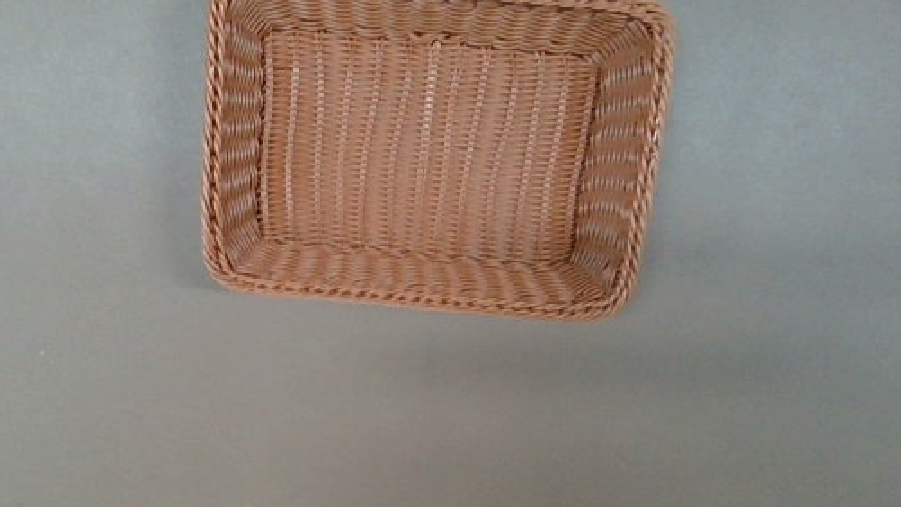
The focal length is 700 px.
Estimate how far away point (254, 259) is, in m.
0.579
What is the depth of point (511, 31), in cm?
54.1
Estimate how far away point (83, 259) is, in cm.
60.8
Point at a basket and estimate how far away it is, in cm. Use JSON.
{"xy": [428, 139], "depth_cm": 58.3}
